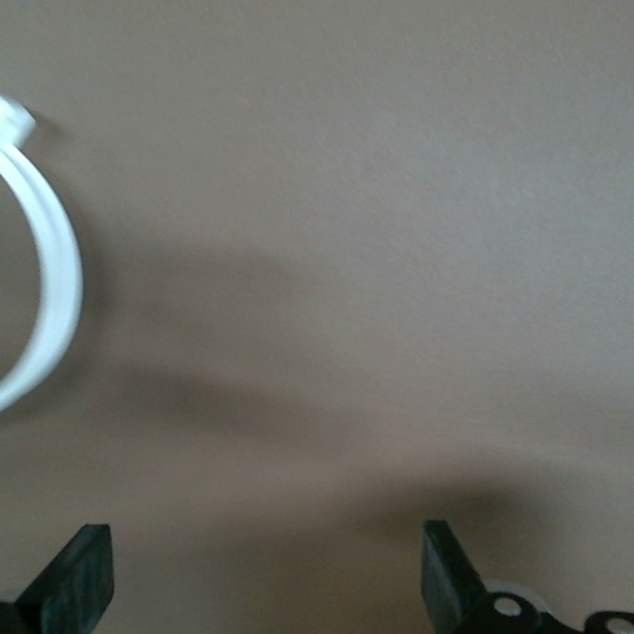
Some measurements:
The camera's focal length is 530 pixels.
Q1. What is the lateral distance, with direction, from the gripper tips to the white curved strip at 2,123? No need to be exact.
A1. Around 127 millimeters to the left.

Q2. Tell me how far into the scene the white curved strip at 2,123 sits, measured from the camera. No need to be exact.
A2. That's 239 millimeters.

